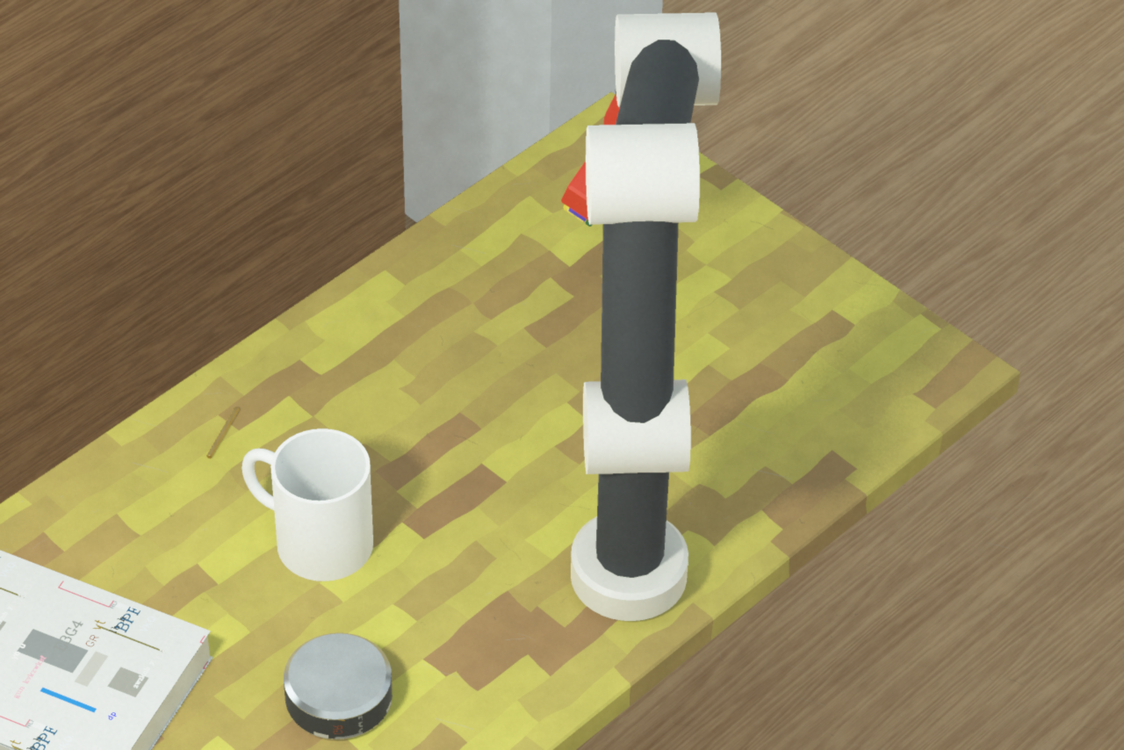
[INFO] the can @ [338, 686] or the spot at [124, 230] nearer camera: The can @ [338, 686].
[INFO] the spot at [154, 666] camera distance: 8 feet.
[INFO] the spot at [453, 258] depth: 9 feet.
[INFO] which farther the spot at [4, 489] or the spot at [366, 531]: The spot at [4, 489].
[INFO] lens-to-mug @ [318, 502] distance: 8 feet.
